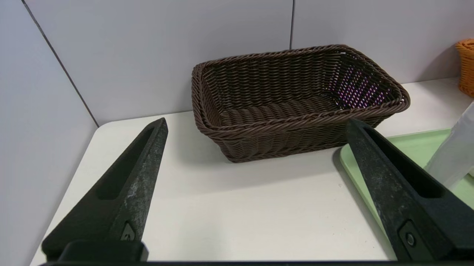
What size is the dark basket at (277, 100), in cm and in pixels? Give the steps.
Real span ≈ 29.4 cm
Edges: (194, 115), (401, 86)
Span in pixels = √((401 − 194)² + (115 − 86)²) = 209 px
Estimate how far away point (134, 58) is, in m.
0.417
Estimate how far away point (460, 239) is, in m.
0.060
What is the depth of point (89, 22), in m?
0.371
